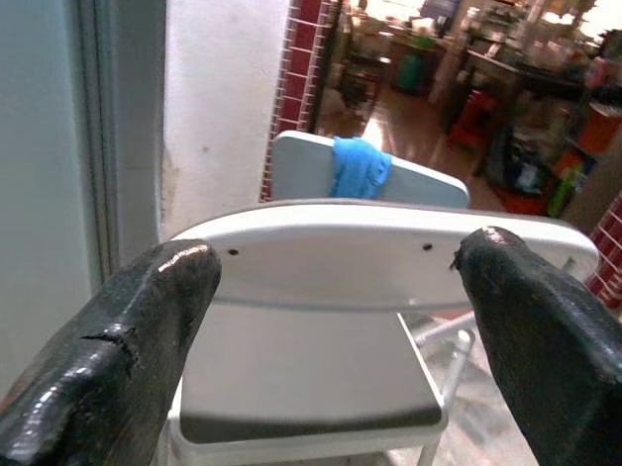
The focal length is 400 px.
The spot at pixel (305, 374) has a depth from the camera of 21in.
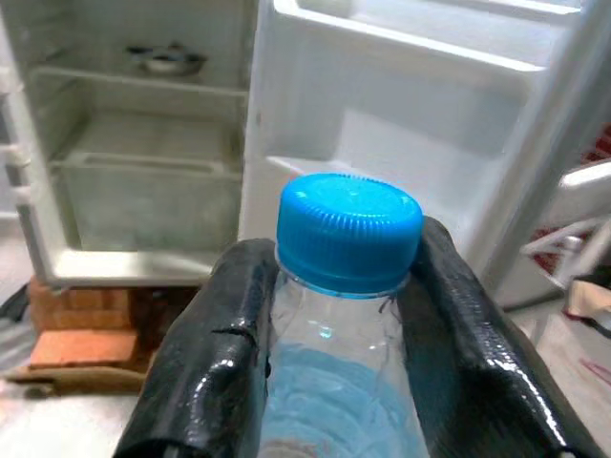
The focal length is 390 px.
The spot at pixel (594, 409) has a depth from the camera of 41in.
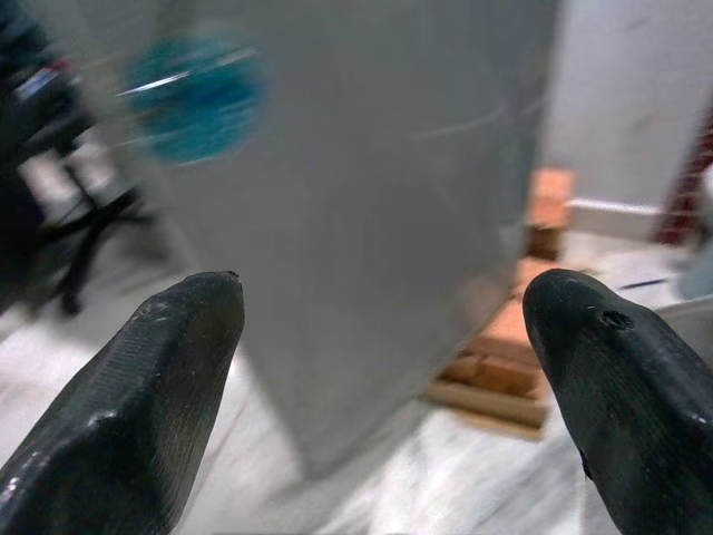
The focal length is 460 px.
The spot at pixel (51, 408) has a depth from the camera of 2in.
